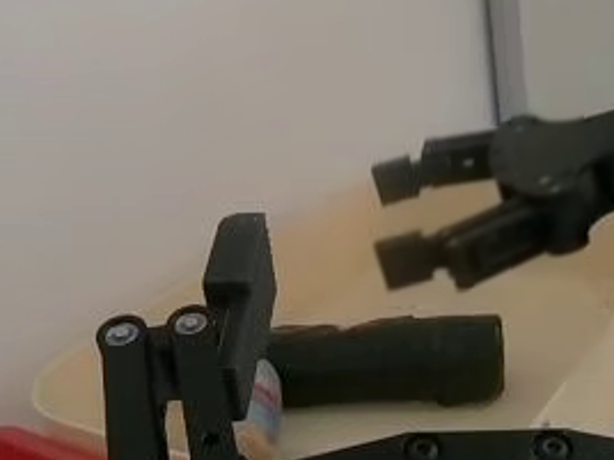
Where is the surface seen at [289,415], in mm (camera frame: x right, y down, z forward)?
(-8, 105, 531)

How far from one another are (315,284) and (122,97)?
0.20 meters

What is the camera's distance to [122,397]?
153mm

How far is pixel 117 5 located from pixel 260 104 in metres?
0.14

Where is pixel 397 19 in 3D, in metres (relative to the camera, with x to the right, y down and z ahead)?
(0.075, -0.174, 0.733)

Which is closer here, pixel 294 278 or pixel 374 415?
pixel 374 415

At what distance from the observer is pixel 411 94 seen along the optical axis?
770 mm

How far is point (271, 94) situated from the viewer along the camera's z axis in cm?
62.7

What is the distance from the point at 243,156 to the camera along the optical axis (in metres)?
0.62

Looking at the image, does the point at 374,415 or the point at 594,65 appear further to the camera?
the point at 594,65

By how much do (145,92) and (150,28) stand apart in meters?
0.04

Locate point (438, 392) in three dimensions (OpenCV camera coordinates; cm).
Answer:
(7.4, 9.0, 50.5)

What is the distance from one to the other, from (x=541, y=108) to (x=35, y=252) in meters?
0.53

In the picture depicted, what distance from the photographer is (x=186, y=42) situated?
558mm

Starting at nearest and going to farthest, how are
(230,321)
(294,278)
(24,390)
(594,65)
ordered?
(230,321) < (24,390) < (294,278) < (594,65)

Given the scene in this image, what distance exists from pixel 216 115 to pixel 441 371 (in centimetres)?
22.0

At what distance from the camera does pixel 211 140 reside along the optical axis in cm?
58.8

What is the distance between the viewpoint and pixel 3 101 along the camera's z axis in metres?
0.47

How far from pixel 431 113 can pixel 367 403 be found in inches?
13.80

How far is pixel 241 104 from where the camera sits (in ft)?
1.99

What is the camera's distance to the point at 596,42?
0.80 m

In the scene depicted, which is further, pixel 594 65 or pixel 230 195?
pixel 594 65

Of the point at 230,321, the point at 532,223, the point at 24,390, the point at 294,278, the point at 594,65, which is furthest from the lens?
the point at 594,65
